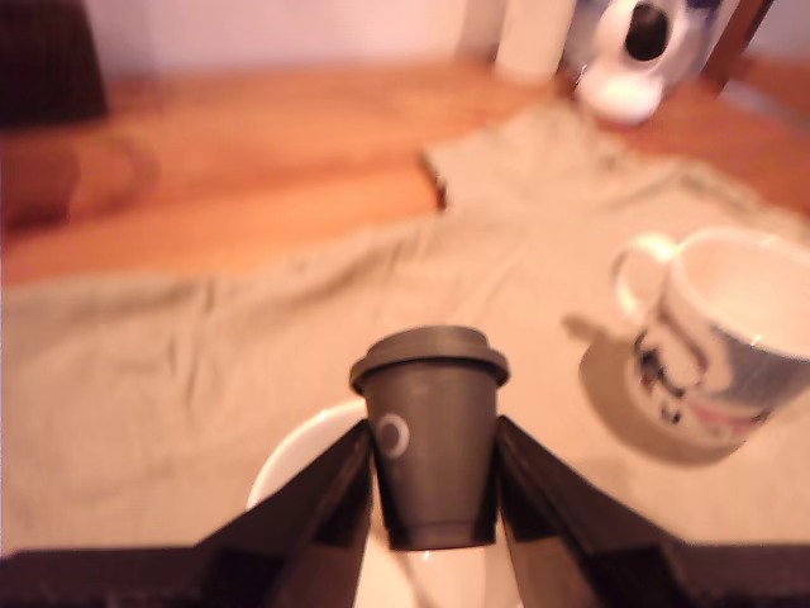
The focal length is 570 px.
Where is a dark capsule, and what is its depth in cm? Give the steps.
Pixel: (430, 437)
Opposite edges: (429, 326), (429, 550)
Span in pixels = 550 − 326 = 224 px
Physical span ≈ 4.3 cm
Distance from the camera = focal length × physical span ÷ span in pixels = 570 × 4.3 ÷ 224 = 10.9 cm
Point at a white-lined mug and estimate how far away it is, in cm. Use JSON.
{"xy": [711, 342], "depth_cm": 24.4}
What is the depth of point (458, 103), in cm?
56.5
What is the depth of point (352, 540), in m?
0.103
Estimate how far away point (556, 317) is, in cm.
34.1
